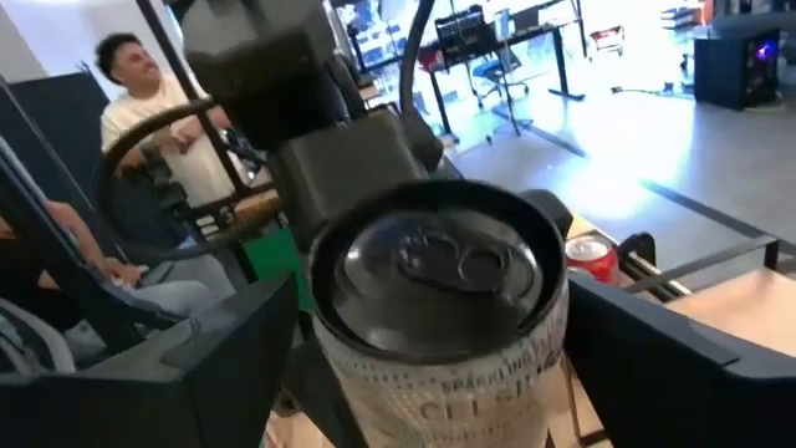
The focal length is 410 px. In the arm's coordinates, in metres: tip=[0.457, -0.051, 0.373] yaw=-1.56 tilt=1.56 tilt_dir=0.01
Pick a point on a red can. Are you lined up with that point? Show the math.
Red can: pixel (592, 255)
Spot straight below the gripper: (435, 290)
Gap right in the image ≈ 0.168 m
Gap up in the image ≈ 0.347 m
Image right, in the arm's axes = (cos(yaw), sin(yaw)) = (cos(-1.56), sin(-1.56)) = (0.011, -1.000)
Image up, in the arm's axes = (-sin(yaw), cos(yaw)) = (1.000, 0.011)
Move = gap right × image right + gap up × image up = 0.168 × (0.011, -1.000) + 0.347 × (1.000, 0.011) = (0.349, -0.164) m
Target = tip + move = (0.457, -0.051) + (0.349, -0.164) = (0.806, -0.215) m
Distance to move = √(0.349² + (-0.164)²) = 0.386 m
Lined up (within 0.02 m)? 0.386 ≥ 0.02, so no
